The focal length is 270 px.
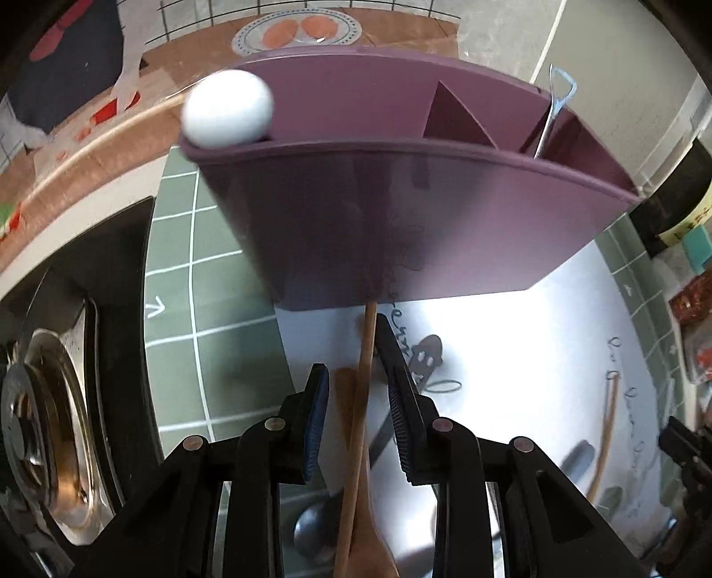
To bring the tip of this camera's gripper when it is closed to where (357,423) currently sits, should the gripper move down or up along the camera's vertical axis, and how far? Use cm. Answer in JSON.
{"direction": "down", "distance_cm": 2.5}

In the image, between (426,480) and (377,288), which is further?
(377,288)

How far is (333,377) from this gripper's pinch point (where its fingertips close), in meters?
0.013

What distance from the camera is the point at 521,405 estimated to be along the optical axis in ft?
0.438

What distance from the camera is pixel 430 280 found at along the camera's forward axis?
0.425 feet

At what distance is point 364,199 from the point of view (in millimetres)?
71

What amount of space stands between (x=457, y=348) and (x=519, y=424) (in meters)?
0.063

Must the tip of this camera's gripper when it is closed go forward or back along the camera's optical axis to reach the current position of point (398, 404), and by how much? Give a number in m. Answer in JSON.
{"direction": "back", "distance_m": 0.034}

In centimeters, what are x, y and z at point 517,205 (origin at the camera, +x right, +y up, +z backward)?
(5.4, 3.2, -7.7)

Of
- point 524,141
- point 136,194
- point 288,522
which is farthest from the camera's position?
point 136,194

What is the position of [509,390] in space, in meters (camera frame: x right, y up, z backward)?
(0.090, -0.053, -0.137)

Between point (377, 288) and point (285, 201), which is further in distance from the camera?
point (377, 288)

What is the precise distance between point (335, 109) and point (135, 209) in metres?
0.186

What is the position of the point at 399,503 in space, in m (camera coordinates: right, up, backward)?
(0.021, -0.103, -0.110)

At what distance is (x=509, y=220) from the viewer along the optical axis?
8.6 cm

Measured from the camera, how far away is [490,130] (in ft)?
0.390

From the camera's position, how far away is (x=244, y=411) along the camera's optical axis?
12.1 cm

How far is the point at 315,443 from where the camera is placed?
81 mm

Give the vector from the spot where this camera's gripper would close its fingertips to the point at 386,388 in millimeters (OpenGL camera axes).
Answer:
(16, -10, -4)

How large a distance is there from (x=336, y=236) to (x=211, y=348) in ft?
0.317

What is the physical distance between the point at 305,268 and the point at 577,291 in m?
0.210

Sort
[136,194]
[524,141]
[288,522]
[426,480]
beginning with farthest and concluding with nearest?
1. [136,194]
2. [524,141]
3. [288,522]
4. [426,480]

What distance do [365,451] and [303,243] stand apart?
10.0 centimetres

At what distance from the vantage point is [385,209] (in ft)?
0.249

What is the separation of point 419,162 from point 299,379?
0.113 meters

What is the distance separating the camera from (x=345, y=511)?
102 millimetres

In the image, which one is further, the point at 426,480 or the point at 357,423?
the point at 357,423
